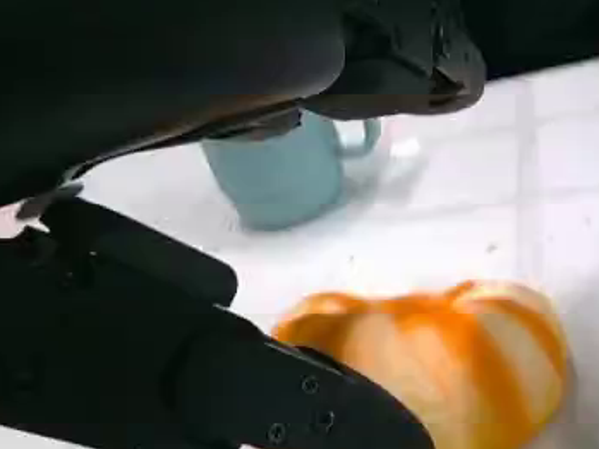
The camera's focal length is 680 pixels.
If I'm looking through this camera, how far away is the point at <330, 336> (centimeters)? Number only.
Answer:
18.9
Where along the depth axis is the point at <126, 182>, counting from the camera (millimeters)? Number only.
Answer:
553
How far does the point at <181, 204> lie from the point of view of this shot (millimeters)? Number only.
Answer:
469
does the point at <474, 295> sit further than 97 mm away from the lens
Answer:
yes
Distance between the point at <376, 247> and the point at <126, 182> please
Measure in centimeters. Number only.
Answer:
28.8
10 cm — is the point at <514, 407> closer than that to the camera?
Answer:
no
